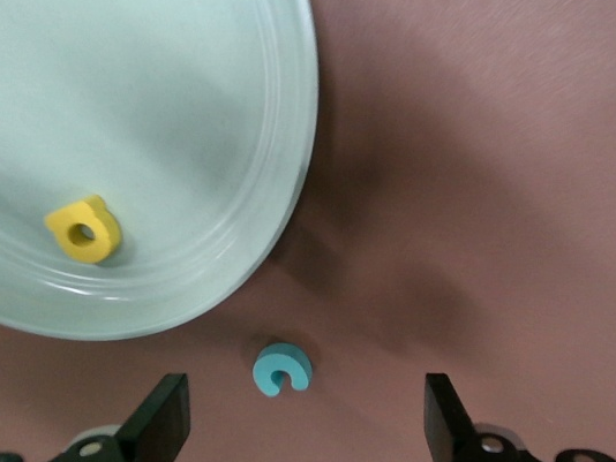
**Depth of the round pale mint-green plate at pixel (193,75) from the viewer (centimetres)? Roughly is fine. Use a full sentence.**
Along the camera's viewing axis, the round pale mint-green plate at pixel (193,75) is 16 cm out.

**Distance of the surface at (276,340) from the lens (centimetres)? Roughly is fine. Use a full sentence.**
Along the camera's viewing axis, the surface at (276,340) is 20 cm out.

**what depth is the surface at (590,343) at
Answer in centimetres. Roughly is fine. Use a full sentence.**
The z-distance from the camera to the surface at (590,343) is 17 cm.

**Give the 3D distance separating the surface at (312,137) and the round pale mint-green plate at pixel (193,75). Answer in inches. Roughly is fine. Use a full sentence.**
The distance of the surface at (312,137) from the round pale mint-green plate at pixel (193,75) is about 2 in.

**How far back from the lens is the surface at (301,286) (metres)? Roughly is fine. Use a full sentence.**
The camera sees the surface at (301,286) at a depth of 0.19 m.

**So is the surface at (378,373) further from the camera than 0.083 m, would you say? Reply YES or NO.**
YES.

